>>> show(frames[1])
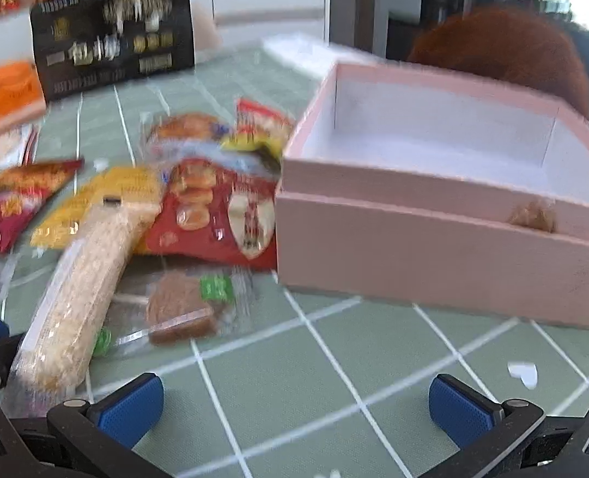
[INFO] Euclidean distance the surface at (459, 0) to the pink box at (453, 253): 236.8 cm
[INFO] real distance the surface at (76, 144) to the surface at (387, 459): 38.2 cm
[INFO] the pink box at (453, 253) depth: 16.1 cm
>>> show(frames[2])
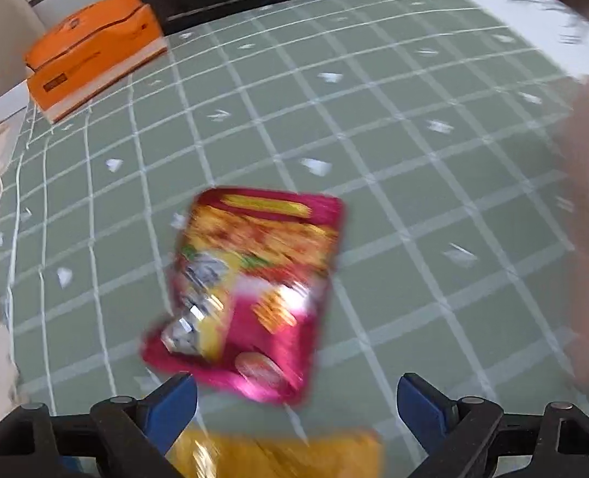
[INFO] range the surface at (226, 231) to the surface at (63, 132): 26.0 cm
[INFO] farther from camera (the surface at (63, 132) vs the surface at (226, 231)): the surface at (63, 132)
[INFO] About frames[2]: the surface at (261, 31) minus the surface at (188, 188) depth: 10.6 cm
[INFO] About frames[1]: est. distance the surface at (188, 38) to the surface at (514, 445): 61.2 cm
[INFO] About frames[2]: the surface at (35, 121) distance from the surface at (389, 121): 39.8 cm
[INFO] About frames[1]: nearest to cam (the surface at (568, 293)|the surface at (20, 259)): the surface at (568, 293)
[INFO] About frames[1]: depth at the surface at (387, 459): 12.7 cm
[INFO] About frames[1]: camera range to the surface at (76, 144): 35.7 cm
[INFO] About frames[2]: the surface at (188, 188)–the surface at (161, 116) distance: 10.0 cm
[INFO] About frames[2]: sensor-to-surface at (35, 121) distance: 40.2 cm
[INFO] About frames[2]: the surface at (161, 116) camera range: 34.4 cm
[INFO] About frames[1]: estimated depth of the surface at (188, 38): 53.4 cm
